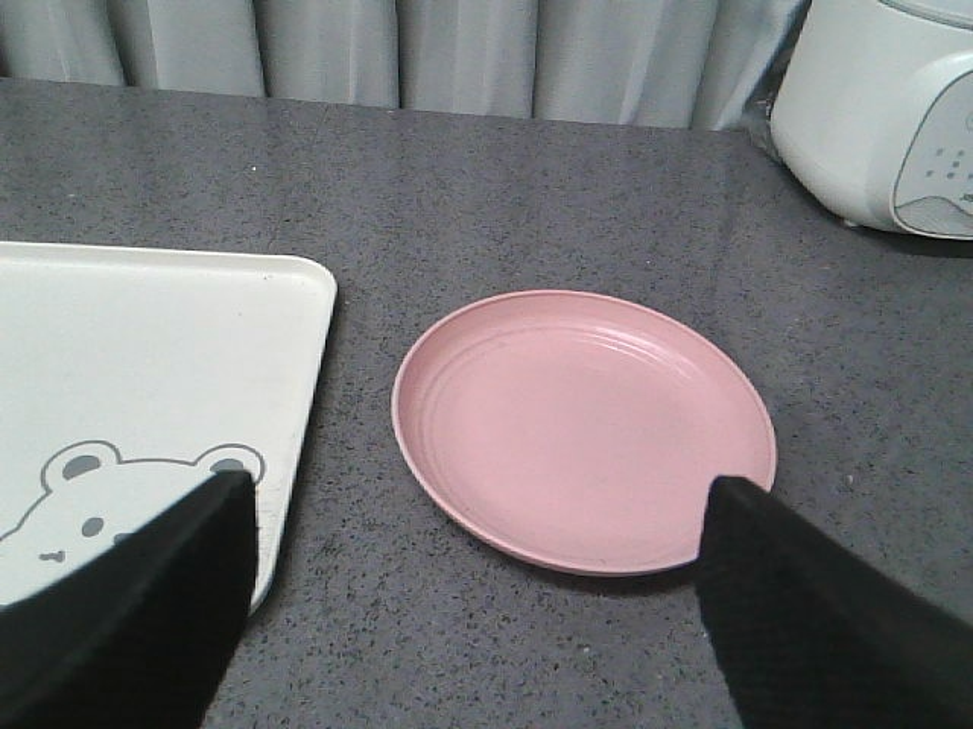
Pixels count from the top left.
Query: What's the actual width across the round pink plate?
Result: Roughly 7.5 in.
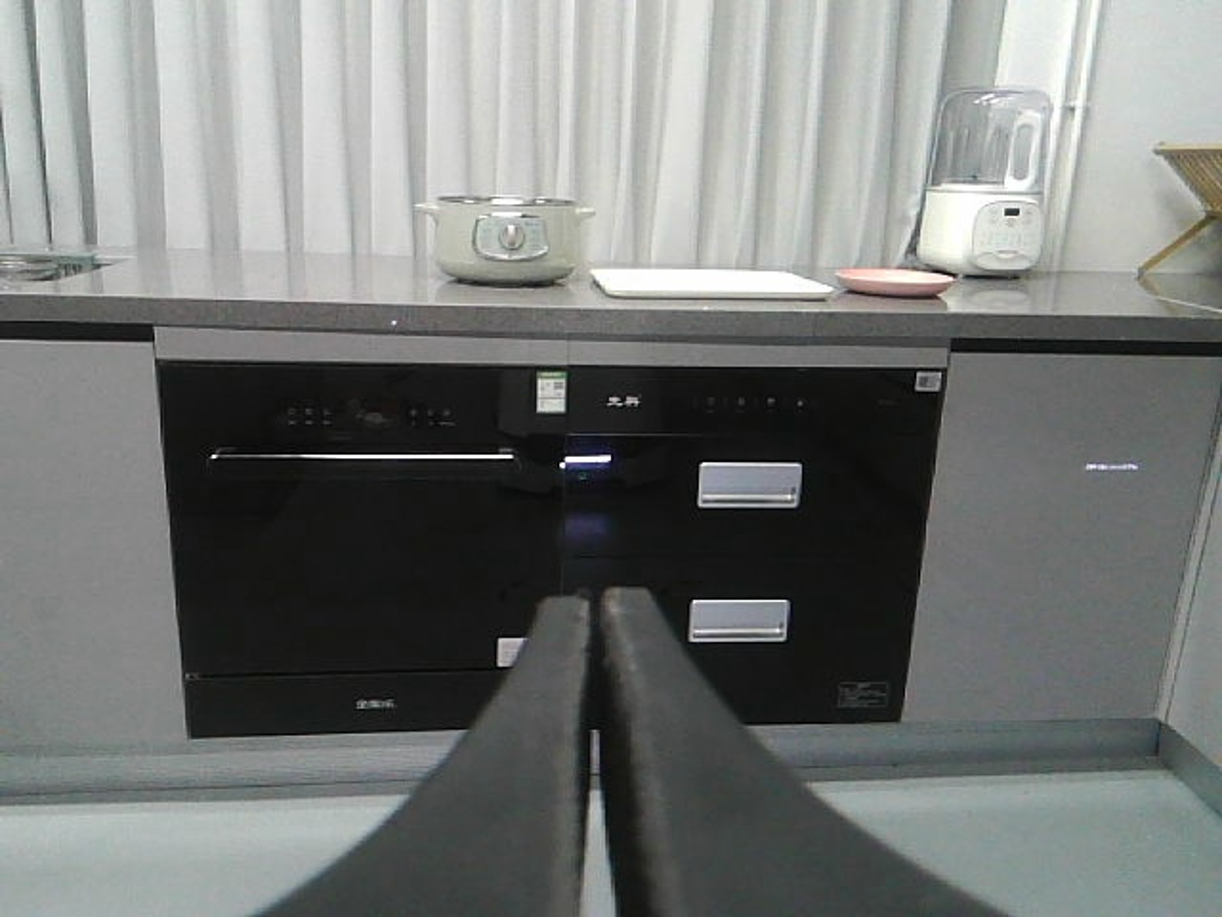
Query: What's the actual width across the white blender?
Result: Roughly 8.5 in.
